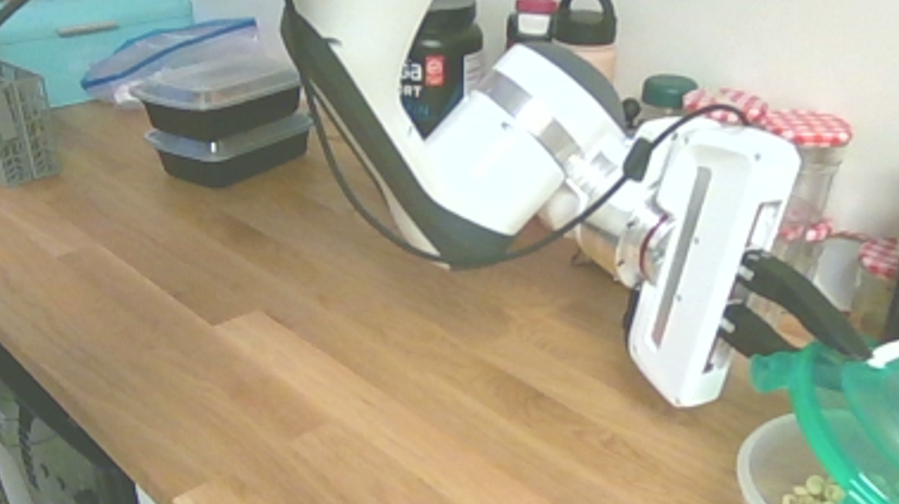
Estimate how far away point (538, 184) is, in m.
0.652
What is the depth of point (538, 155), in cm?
64.1
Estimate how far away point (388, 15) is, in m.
0.508
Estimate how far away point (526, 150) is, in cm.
63.8
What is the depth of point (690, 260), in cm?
63.5
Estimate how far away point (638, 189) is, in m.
0.642
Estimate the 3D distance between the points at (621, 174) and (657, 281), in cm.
8.1
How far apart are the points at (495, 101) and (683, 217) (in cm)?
15.2
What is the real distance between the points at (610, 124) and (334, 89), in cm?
22.5
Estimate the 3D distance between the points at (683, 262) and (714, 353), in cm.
7.1
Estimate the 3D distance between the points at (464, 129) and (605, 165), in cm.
11.1
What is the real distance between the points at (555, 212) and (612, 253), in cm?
7.2
